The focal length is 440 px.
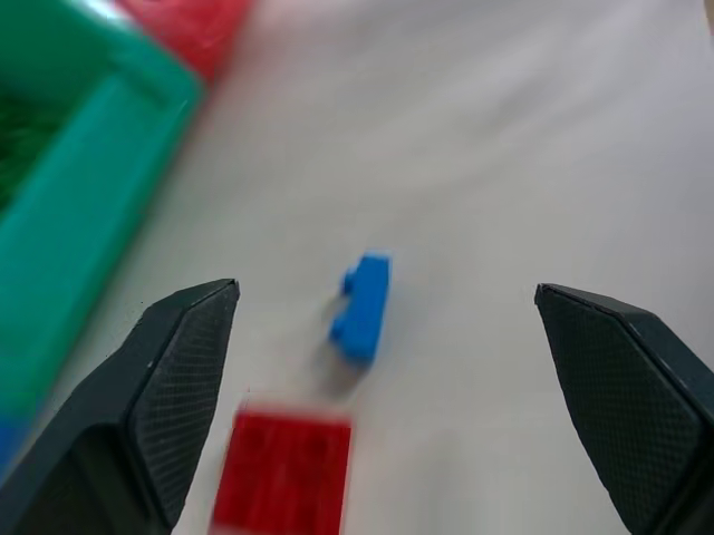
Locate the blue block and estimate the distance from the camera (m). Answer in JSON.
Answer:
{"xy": [360, 307], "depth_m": 0.157}

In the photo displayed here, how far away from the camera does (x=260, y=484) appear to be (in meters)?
0.12

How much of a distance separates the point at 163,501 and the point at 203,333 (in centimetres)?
2.7

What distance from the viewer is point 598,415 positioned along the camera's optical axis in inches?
3.05

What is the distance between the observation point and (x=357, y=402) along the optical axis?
0.14 meters

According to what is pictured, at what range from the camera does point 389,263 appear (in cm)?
17.0

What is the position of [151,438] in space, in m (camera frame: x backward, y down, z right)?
(-0.060, 0.024, -0.029)

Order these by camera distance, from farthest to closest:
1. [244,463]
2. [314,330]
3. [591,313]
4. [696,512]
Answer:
1. [314,330]
2. [244,463]
3. [591,313]
4. [696,512]

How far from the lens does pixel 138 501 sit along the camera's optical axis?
62mm

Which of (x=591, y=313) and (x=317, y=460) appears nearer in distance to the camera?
(x=591, y=313)

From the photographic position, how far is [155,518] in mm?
65

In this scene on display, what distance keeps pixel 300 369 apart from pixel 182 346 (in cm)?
8.8

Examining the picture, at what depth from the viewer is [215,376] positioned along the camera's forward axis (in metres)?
0.09

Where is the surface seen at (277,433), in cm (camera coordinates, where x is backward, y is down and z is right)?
(-12.8, 4.8, -2.3)

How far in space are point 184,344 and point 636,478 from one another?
0.07 m

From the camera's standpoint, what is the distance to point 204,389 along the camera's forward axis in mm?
79

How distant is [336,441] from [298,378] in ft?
0.10

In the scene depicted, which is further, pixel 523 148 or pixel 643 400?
pixel 523 148
